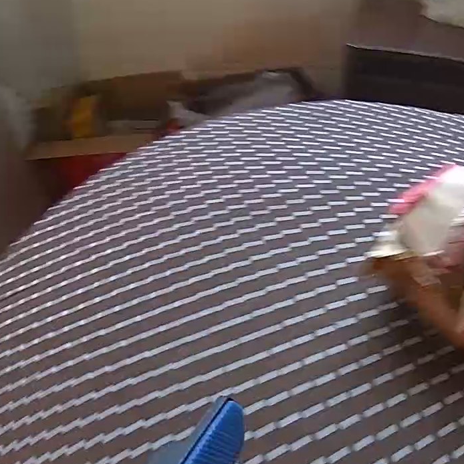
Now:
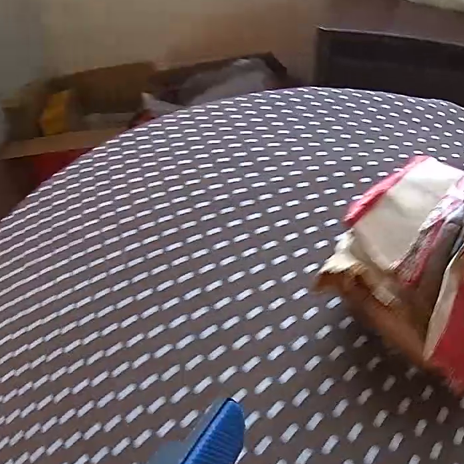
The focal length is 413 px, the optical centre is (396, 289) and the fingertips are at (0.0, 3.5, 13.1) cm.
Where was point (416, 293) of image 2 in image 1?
[452, 278]
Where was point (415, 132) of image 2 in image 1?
[443, 144]
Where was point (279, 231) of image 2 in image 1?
[322, 228]
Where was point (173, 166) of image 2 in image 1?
[209, 171]
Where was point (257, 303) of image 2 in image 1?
[298, 291]
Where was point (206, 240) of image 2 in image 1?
[249, 235]
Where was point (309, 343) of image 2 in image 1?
[356, 322]
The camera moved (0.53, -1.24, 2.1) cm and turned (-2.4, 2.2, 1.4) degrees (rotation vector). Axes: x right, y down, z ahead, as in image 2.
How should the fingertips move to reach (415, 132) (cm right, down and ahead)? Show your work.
In image 1: (443, 144)
Lens distortion: small
With the camera's turn undone = (443, 144) rotated by (2.4, -2.2, -1.4) degrees = (424, 124)
Disparity in x = 424 - 415 = 9 px, too small to triangulate
Depth ≈ 29.4 cm
Right of the camera ≈ 1.4 cm
Down from the camera ≈ -11.8 cm
From the fingertips = (right, down, depth) - fingertips = (1.4, -11.8, 29.4) - (0.0, 3.5, 13.1) = (1.4, -15.3, 16.3) cm
Between the fingers? no
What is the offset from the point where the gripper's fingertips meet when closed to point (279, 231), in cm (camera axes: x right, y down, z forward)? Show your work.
In image 1: (322, 228)
Lens distortion: too large to triangulate
Depth ≈ 21.9 cm
Right of the camera ≈ -6.4 cm
Down from the camera ≈ -3.2 cm
From the fingertips = (right, down, depth) - fingertips = (-6.4, -3.2, 21.9) - (0.0, 3.5, 13.1) = (-6.4, -6.7, 8.8) cm
Between the fingers? no
